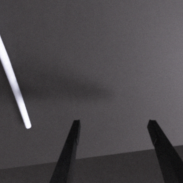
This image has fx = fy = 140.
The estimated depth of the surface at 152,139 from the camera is 123 mm.
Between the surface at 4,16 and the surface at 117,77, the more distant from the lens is the surface at 117,77.
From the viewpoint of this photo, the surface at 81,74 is 142 mm away.
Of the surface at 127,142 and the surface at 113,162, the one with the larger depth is the surface at 113,162.
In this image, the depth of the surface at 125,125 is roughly 192 mm.
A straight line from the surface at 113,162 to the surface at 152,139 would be 2385 mm long.
